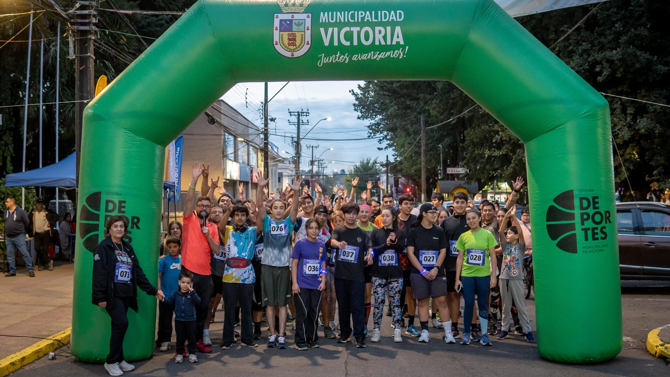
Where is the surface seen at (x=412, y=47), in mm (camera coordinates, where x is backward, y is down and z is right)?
(-6699, -1710, 939)

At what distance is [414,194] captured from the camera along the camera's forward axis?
49.5 meters

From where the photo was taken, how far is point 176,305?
6.36 m

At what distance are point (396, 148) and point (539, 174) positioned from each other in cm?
3236

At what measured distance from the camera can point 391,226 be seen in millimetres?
7758

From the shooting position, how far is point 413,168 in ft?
125

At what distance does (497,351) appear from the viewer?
6812 mm

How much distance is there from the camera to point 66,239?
15500 mm

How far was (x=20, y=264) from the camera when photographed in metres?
14.4

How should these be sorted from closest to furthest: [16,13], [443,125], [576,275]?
[576,275] → [16,13] → [443,125]

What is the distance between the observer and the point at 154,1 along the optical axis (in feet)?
77.0

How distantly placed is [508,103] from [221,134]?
31.6 m

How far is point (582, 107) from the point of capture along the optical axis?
20.9ft

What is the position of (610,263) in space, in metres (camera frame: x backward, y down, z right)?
(-6.27, 0.85, 3.12)

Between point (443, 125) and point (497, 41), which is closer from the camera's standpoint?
point (497, 41)

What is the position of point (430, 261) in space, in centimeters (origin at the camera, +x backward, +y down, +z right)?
(-745, 98, 129)

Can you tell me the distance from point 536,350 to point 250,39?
205 inches

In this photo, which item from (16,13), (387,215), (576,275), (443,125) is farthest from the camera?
(443,125)

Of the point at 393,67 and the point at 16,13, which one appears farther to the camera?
the point at 16,13

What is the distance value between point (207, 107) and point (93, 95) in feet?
15.7

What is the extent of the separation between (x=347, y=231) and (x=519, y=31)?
3.24 metres

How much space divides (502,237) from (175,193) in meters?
9.90

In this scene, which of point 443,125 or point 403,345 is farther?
point 443,125
